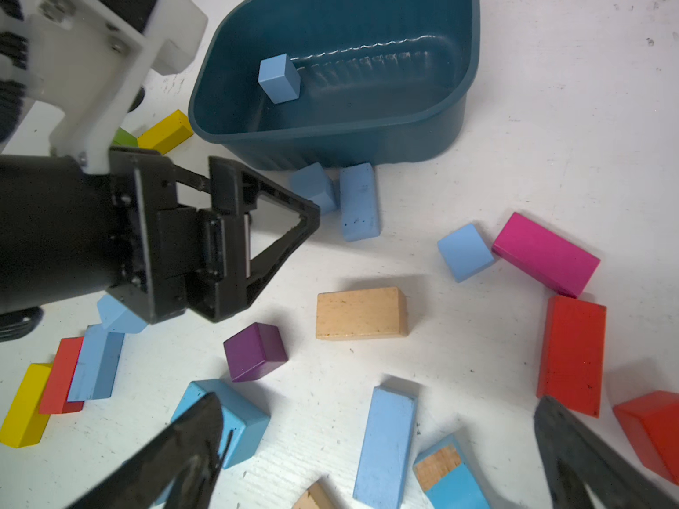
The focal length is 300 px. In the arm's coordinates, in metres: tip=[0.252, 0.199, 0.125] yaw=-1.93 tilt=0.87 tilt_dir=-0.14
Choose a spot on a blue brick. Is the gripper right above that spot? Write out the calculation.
Blue brick: pixel (467, 255)
Where the gripper would land: (424, 390)
Gap right in the image ≈ 0.037 m
Gap up in the image ≈ 0.083 m
Image right, in the arm's axes = (cos(yaw), sin(yaw)) = (cos(-1.93), sin(-1.93)) = (-0.352, -0.936)
Image up, in the arm's axes = (-sin(yaw), cos(yaw)) = (0.936, -0.352)
Move = gap right × image right + gap up × image up = 0.037 × (-0.352, -0.936) + 0.083 × (0.936, -0.352) = (0.065, -0.064) m
Goal = tip + move = (0.252, 0.199) + (0.065, -0.064) = (0.317, 0.135) m
Length of the move = √(0.065² + (-0.064)²) = 0.091 m
Lined up (within 0.02 m)? 0.091 ≥ 0.02, so no
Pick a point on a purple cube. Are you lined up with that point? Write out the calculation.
Purple cube: pixel (256, 354)
Where the gripper would land: (424, 390)
Gap right in the image ≈ -0.113 m
Gap up in the image ≈ 0.020 m
Image right, in the arm's axes = (cos(yaw), sin(yaw)) = (cos(-1.93), sin(-1.93)) = (-0.352, -0.936)
Image up, in the arm's axes = (-sin(yaw), cos(yaw)) = (0.936, -0.352)
Move = gap right × image right + gap up × image up = -0.113 × (-0.352, -0.936) + 0.020 × (0.936, -0.352) = (0.058, 0.099) m
Goal = tip + move = (0.252, 0.199) + (0.058, 0.099) = (0.310, 0.298) m
Length of the move = √(0.058² + 0.099²) = 0.115 m
Lined up (within 0.02 m)? 0.115 ≥ 0.02, so no
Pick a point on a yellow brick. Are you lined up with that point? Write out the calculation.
Yellow brick: pixel (162, 138)
Where the gripper would land: (424, 390)
Gap right in the image ≈ -0.283 m
Gap up in the image ≈ 0.238 m
Image right, in the arm's axes = (cos(yaw), sin(yaw)) = (cos(-1.93), sin(-1.93)) = (-0.352, -0.936)
Image up, in the arm's axes = (-sin(yaw), cos(yaw)) = (0.936, -0.352)
Move = gap right × image right + gap up × image up = -0.283 × (-0.352, -0.936) + 0.238 × (0.936, -0.352) = (0.322, 0.181) m
Goal = tip + move = (0.252, 0.199) + (0.322, 0.181) = (0.574, 0.380) m
Length of the move = √(0.322² + 0.181²) = 0.369 m
Lined up (within 0.02 m)? 0.369 ≥ 0.02, so no
